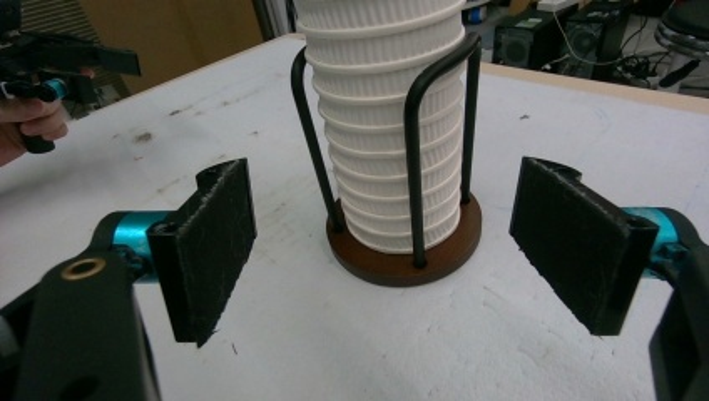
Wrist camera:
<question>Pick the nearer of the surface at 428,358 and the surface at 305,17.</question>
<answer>the surface at 305,17</answer>
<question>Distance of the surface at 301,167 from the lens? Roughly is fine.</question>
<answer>34 cm</answer>
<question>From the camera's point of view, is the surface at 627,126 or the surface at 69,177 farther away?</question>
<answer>the surface at 69,177</answer>
